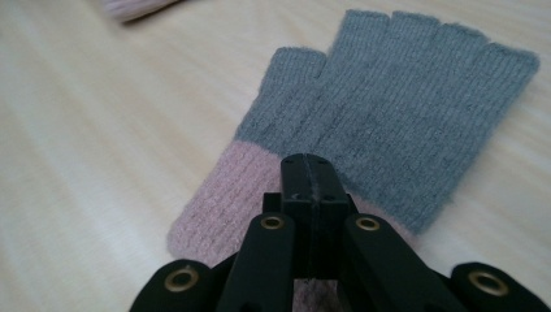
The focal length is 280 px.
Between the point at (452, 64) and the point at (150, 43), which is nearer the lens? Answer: The point at (452, 64), I think.
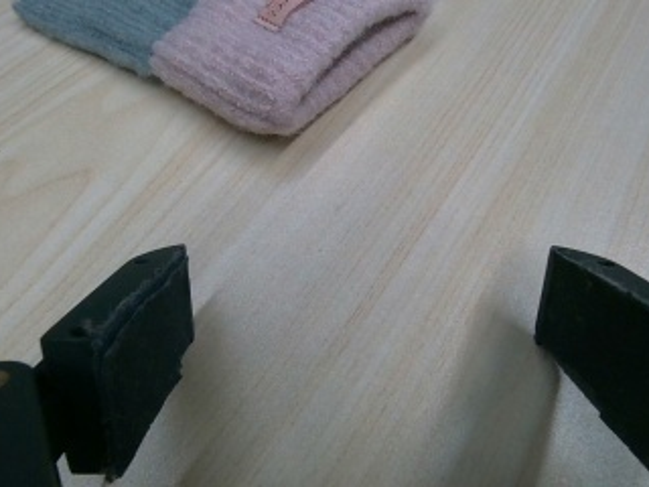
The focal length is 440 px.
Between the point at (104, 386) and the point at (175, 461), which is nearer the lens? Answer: The point at (104, 386), I think.
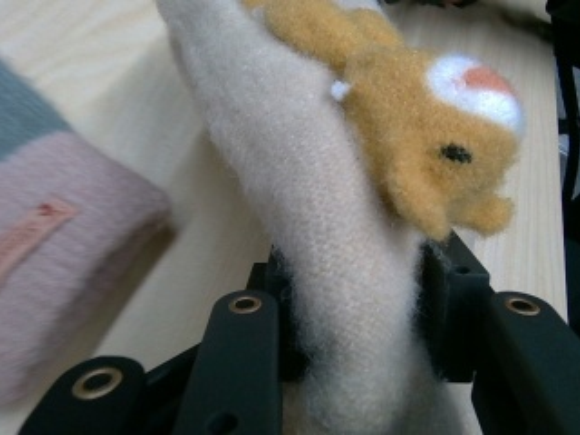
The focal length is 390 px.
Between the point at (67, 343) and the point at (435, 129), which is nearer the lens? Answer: The point at (435, 129), I think.
